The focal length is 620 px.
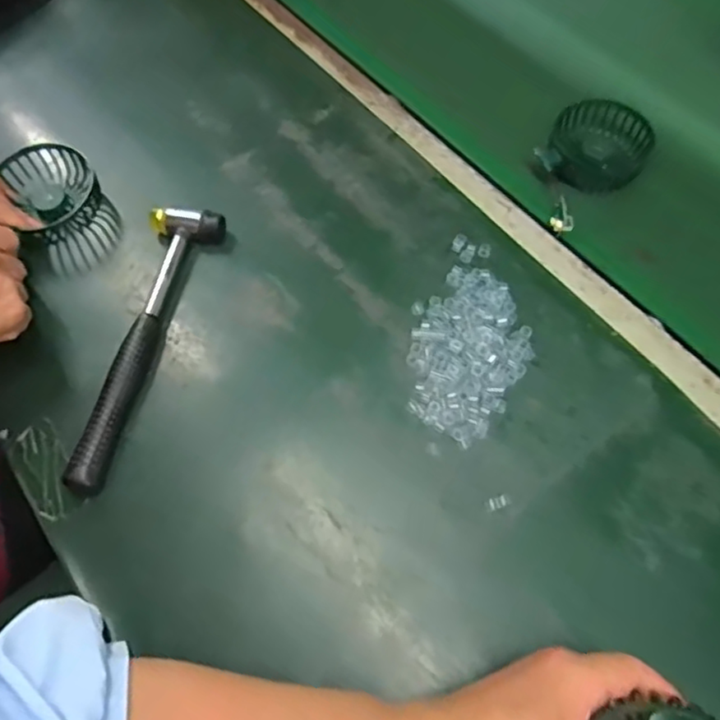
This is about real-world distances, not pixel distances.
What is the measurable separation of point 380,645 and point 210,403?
0.668 ft

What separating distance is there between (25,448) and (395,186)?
1.202ft

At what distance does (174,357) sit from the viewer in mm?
474

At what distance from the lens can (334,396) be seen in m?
0.461

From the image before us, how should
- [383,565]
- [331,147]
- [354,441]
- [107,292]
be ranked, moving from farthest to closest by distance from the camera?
1. [331,147]
2. [107,292]
3. [354,441]
4. [383,565]

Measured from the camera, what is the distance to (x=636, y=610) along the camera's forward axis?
39.4cm

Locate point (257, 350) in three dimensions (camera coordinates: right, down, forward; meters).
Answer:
(-0.078, -0.007, 0.476)

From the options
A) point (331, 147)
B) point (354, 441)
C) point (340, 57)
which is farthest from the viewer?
point (340, 57)

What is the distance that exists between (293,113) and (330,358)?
26.7 centimetres

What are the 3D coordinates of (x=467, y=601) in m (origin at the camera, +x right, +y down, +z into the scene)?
(0.068, 0.152, 0.393)

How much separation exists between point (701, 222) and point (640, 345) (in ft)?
0.976

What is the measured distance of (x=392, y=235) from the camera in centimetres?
52.9

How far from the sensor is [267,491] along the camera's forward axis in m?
0.436

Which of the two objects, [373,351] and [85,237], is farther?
[85,237]

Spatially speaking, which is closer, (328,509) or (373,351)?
(328,509)

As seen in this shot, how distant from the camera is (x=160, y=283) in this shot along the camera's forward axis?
1.616 ft

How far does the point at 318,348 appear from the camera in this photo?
0.479 meters

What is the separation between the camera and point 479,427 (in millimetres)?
441

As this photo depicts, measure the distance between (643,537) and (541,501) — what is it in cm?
6.9

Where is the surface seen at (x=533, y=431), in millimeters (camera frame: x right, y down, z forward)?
(124, 51, 442)

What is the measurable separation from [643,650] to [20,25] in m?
0.809

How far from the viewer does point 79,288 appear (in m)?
0.523
